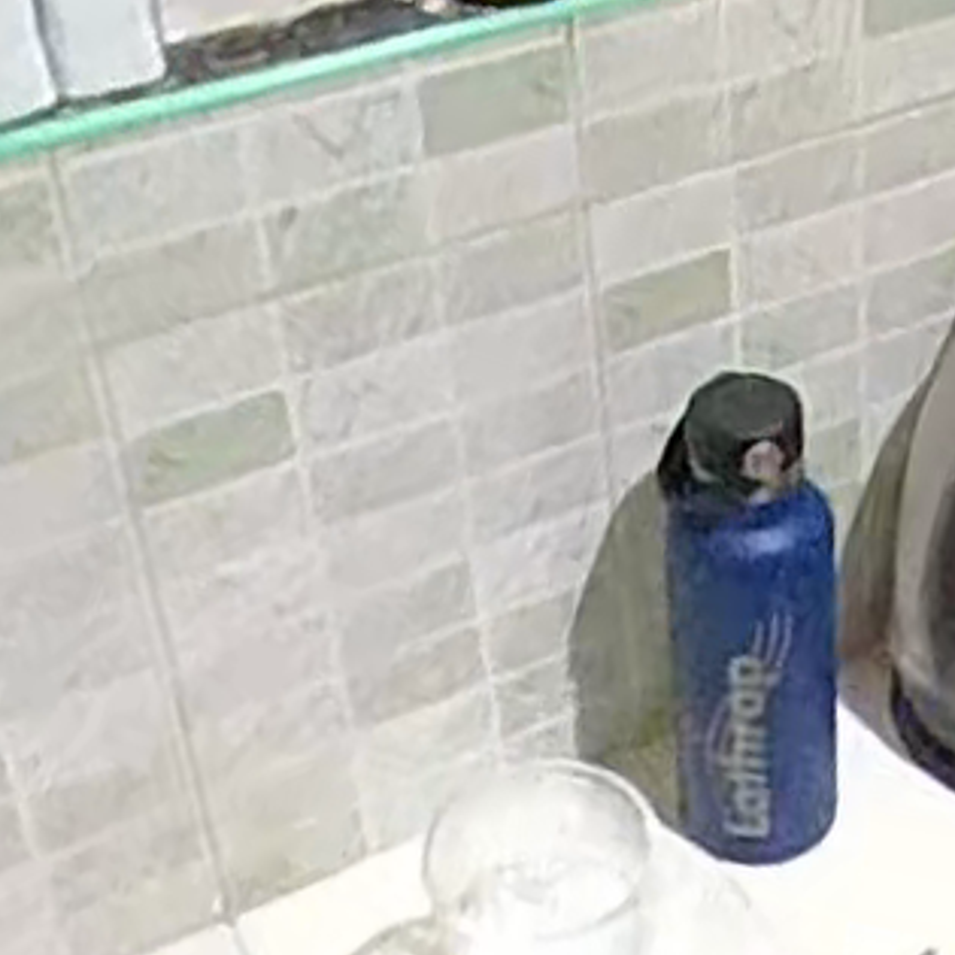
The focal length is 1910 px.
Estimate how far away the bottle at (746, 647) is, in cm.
81.4
